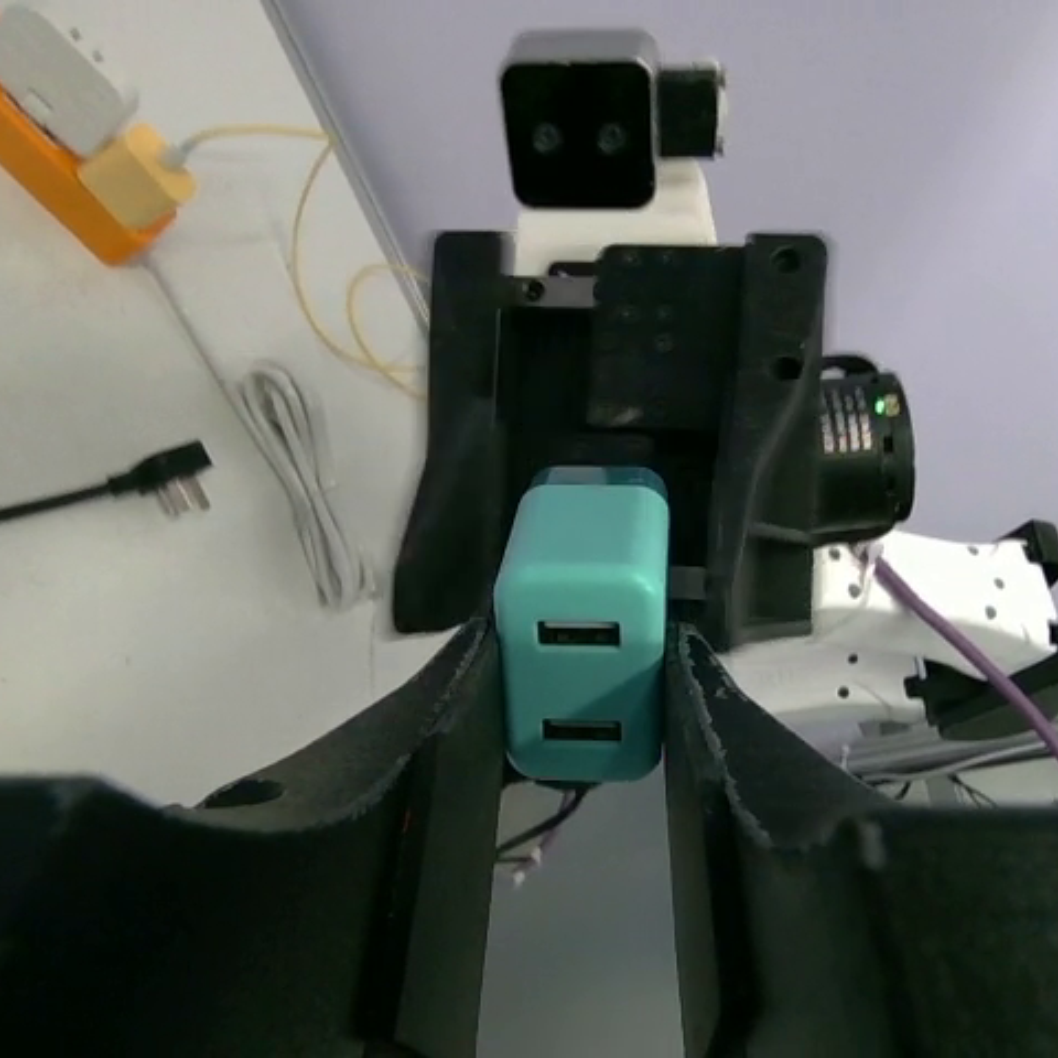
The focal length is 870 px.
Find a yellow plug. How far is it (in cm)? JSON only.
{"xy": [131, 177], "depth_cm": 46.8}
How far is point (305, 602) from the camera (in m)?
0.57
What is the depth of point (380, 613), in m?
0.63
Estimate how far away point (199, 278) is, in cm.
56.9
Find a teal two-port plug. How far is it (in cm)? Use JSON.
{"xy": [580, 583], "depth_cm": 12.6}
